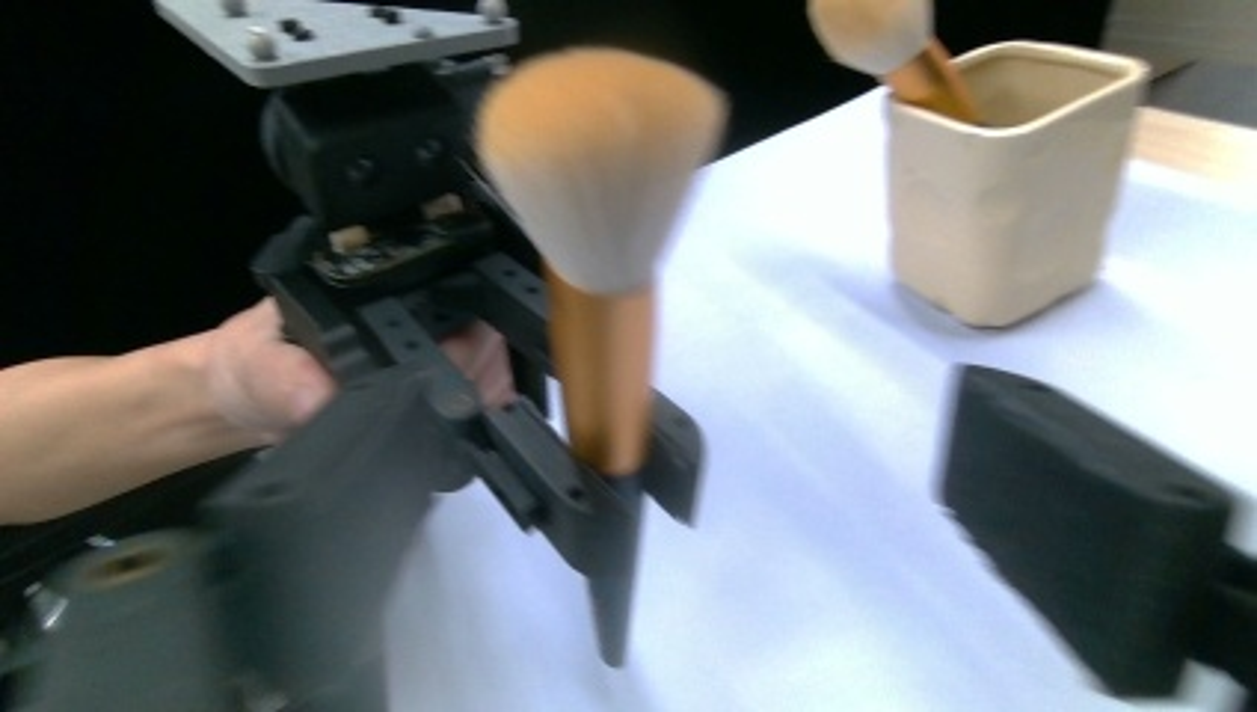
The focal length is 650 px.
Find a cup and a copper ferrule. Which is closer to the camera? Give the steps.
Cup: at (1000, 185), depth ~ 26.7 cm
Copper ferrule: at (600, 321), depth ~ 10.9 cm
Compare the depths: 10.9 < 26.7
Closer: copper ferrule
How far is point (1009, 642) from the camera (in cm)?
21.6
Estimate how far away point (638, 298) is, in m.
0.11
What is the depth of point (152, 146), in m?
0.95
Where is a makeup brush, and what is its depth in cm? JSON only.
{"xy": [876, 34], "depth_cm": 27.6}
